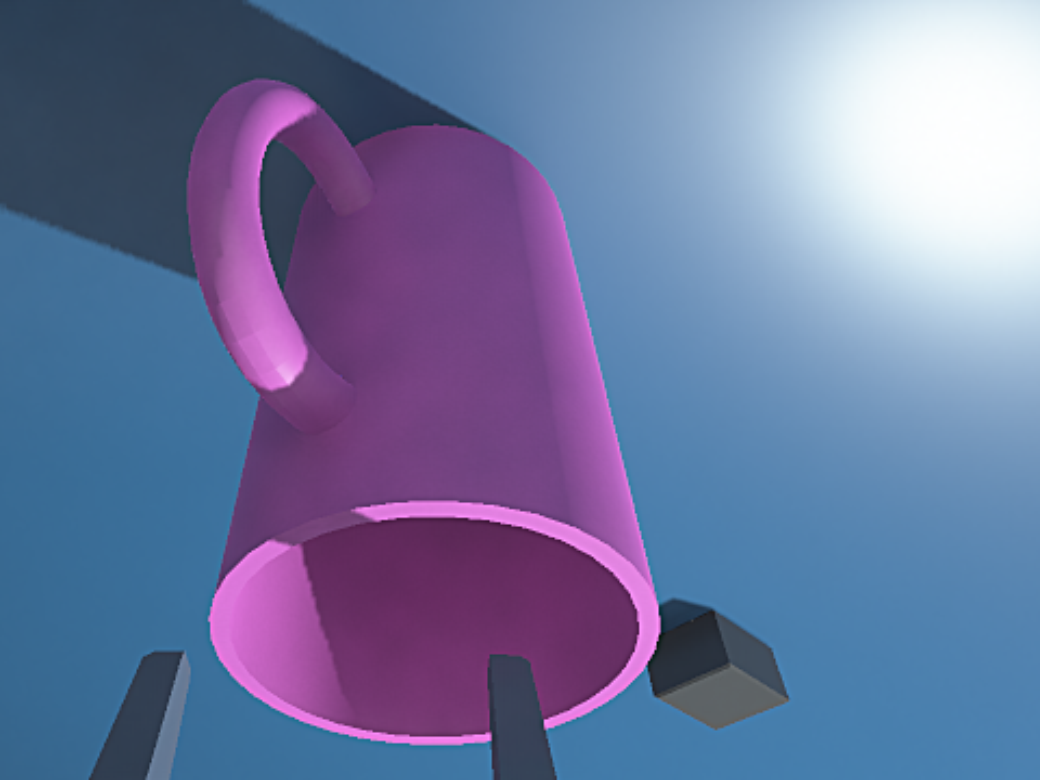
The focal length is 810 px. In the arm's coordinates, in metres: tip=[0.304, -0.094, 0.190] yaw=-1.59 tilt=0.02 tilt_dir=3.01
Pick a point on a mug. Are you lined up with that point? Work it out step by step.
Mug: pixel (412, 434)
Spot straight below the gripper: (377, 209)
Gap right in the picture ~ 0.010 m
Gap up in the picture ~ 0.019 m, ignoring height (the point only appears below the landing spot because of the viewpoint)
Picture right, in the arm's axes = (cos(yaw), sin(yaw)) = (cos(-1.59), sin(-1.59)) = (-0.019, -1.000)
Picture up, in the arm's axes = (-sin(yaw), cos(yaw)) = (1.000, -0.019)
Move = gap right * picture right + gap up * picture up = 0.010 * (-0.019, -1.000) + 0.019 * (1.000, -0.019) = (0.019, -0.010) m
Target = tip + move = (0.304, -0.094) + (0.019, -0.010) = (0.323, -0.104) m
Length of the move = sqrt(0.019**2 + (-0.010)**2) = 0.021 m
Lined up (within 0.02 m)? 0.021 >= 0.02, so no
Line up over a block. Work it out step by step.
Block: pixel (716, 672)
Spot straight below the gripper: (377, 209)
Gap right in the picture ~ 0.119 m
Gap up in the picture ~ -0.179 m
Picture right, in the arm's axes = (cos(yaw), sin(yaw)) = (cos(-1.59), sin(-1.59)) = (-0.019, -1.000)
Picture up, in the arm's axes = (-sin(yaw), cos(yaw)) = (1.000, -0.019)
Move = gap right * picture right + gap up * picture up = 0.119 * (-0.019, -1.000) + (-0.179) * (1.000, -0.019) = (-0.181, -0.116) m
Target = tip + move = (0.304, -0.094) + (-0.181, -0.116) = (0.123, -0.210) m
Length of the move = sqrt((-0.181)**2 + (-0.116)**2) = 0.215 m
Lined up before moving (within 0.02 m)? 0.215 >= 0.02, so no
